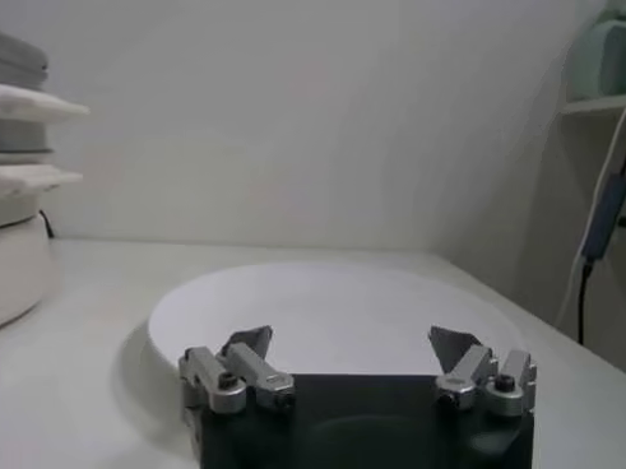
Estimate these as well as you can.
Q1. i need the depth for the spot at column 78, row 366
Reply in plain English.
A1. The camera is 0.317 meters from the spot at column 78, row 366.

Q2. I'm trying to figure out if the spot at column 182, row 230 or the spot at column 482, row 309 is closer to the camera. Which? Reply in plain English.
A2. It's the spot at column 482, row 309.

Q3. How far from the camera would you say the spot at column 576, row 292 is? Reply in plain English.
A3. The depth is 0.642 meters.

